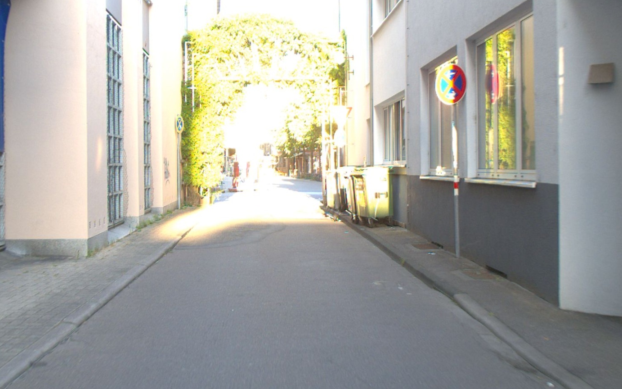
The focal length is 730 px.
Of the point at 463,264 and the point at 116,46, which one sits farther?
the point at 116,46

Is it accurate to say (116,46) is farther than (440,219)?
Yes

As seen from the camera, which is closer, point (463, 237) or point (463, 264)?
point (463, 264)

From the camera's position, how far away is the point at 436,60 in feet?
43.2

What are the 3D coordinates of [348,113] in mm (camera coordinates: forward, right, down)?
(25406, 1316, -2699)

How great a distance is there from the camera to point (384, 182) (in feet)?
55.5

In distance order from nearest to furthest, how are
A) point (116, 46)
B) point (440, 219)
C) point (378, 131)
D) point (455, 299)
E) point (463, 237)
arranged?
point (455, 299), point (463, 237), point (440, 219), point (116, 46), point (378, 131)

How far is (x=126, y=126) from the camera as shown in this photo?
16.6 m

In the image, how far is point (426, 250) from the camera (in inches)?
493

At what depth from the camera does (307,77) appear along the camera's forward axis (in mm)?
27511

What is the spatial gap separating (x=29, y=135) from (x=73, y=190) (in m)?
1.10

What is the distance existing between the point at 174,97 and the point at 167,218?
17.8 ft

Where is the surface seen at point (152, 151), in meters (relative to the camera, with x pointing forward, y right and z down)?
(21.02, -4.65, -1.20)

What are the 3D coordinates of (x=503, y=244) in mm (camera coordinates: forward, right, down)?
(9737, 2525, 616)

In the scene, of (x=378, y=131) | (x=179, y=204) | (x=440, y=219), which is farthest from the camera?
(x=179, y=204)

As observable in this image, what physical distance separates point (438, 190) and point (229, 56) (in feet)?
51.8

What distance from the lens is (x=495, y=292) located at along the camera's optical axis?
8.47 meters

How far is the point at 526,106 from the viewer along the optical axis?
9.11 meters

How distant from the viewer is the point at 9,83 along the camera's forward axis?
449 inches

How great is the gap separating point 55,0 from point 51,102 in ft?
5.22

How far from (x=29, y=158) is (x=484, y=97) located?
722 centimetres

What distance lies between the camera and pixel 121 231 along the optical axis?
50.3 ft

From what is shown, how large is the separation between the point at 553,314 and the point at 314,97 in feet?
67.3
